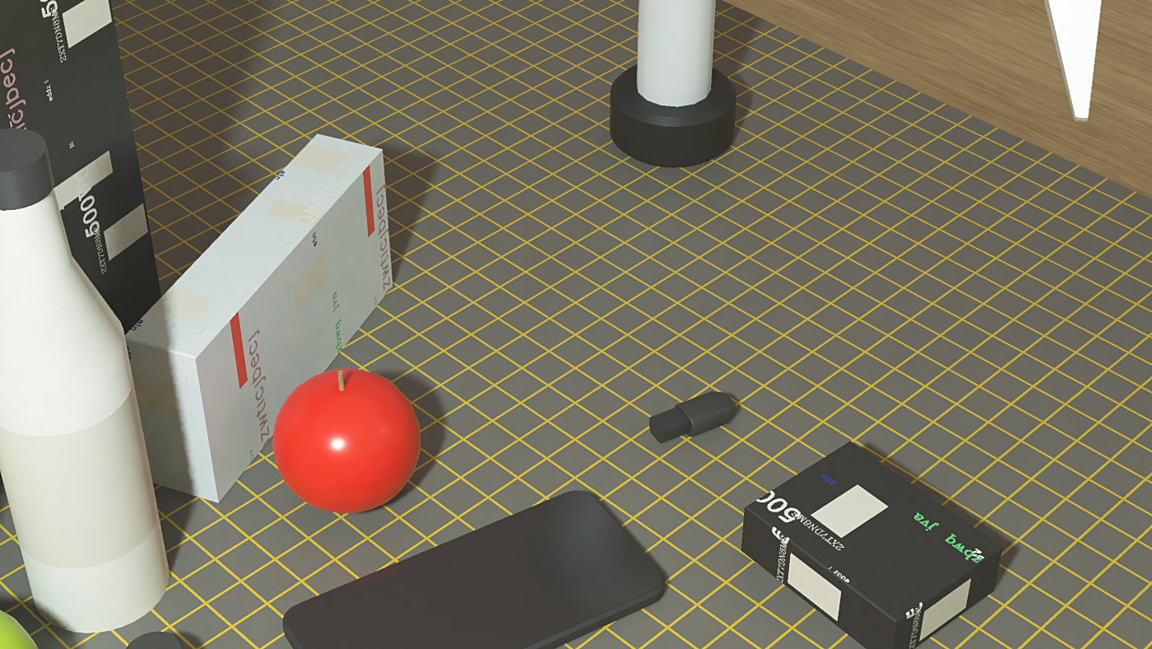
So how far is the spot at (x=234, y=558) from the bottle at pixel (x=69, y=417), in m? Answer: 0.138 meters.
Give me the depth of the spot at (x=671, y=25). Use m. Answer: 1.062 meters.
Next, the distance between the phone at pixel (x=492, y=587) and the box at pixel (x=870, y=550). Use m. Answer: 0.167 meters.
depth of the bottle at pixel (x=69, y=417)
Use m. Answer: 0.747 meters.
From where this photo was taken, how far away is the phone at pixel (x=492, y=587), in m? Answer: 0.831 meters.
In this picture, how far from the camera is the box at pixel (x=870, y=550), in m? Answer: 0.821 meters.
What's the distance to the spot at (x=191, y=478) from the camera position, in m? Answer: 0.881 meters.
